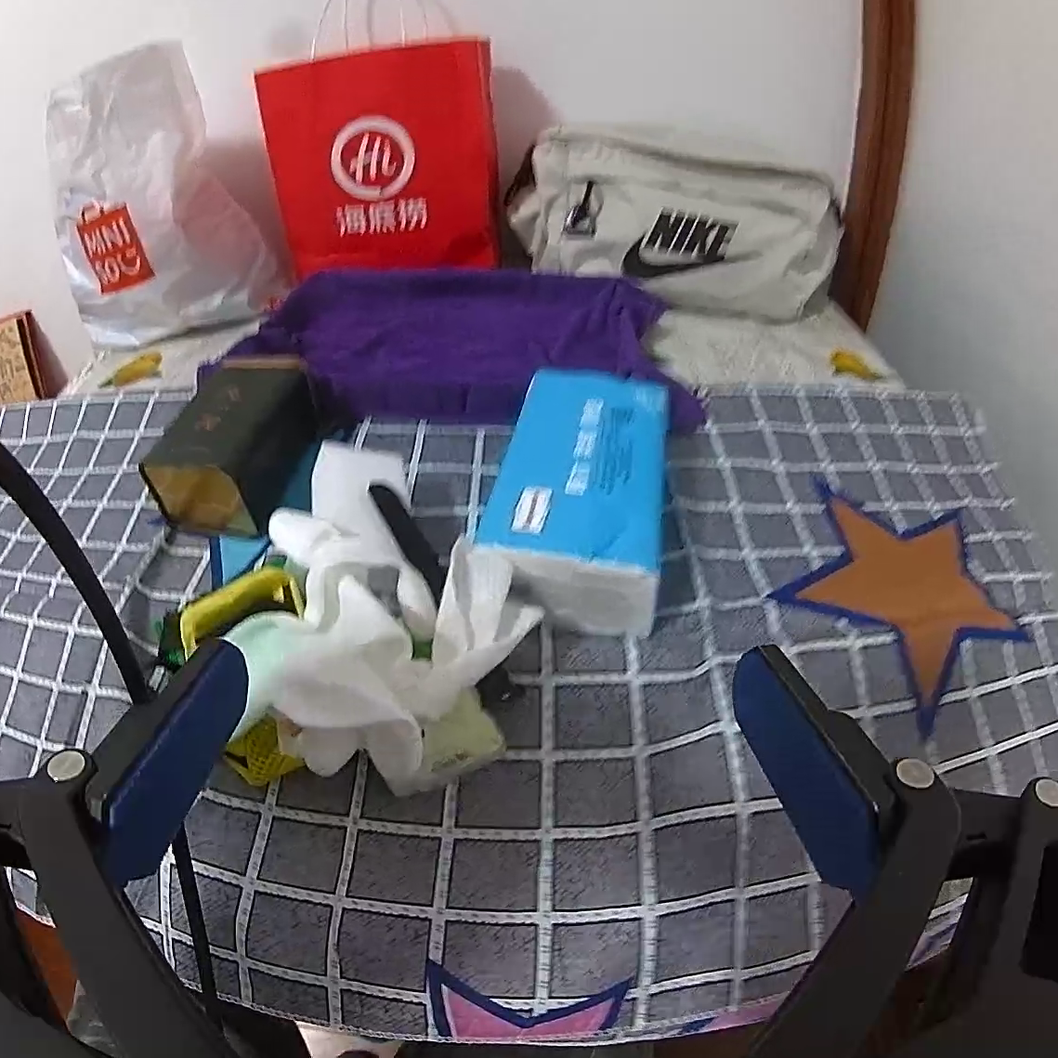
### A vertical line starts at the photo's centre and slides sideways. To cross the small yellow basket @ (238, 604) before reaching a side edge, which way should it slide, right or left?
left

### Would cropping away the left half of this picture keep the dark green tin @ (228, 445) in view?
no

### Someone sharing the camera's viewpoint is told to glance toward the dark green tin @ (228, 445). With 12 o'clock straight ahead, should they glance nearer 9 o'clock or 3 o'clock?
9 o'clock

